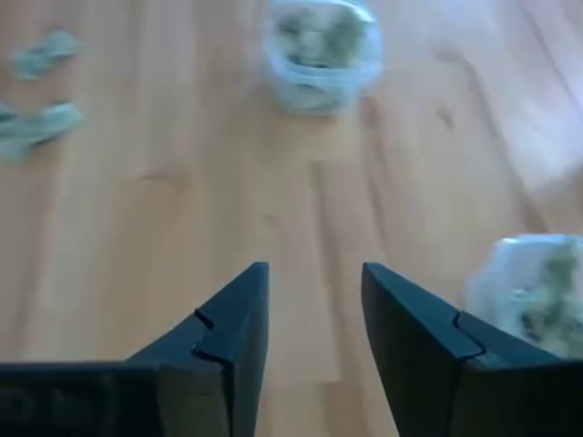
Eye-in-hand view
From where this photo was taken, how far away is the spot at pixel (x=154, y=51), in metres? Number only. 0.325
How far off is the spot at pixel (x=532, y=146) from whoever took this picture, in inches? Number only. 13.5
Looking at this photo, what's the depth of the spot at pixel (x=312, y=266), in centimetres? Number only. 26.5
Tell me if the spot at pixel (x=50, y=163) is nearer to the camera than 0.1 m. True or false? false
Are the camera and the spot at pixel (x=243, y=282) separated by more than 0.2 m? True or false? false
